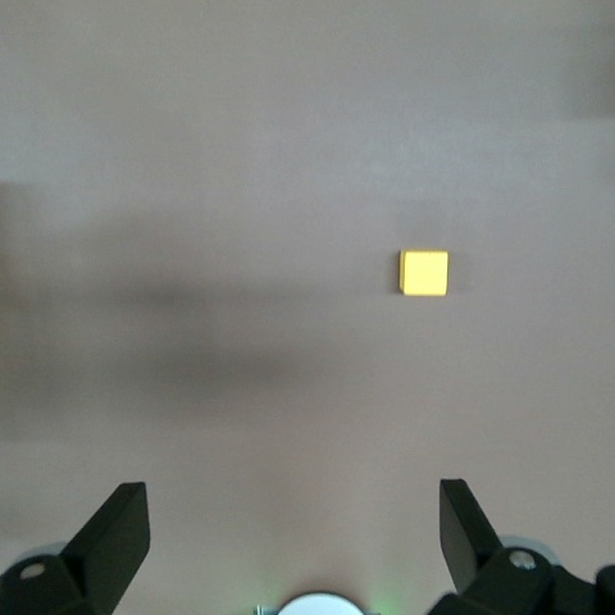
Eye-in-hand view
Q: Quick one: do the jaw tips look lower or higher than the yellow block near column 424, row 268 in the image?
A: Lower
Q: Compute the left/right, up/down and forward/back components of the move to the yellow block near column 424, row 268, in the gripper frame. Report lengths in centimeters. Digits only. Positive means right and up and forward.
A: (12.8, 5.9, 42.4)
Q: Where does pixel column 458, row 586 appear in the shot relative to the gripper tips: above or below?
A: Below
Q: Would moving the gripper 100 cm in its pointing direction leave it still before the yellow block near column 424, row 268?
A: No
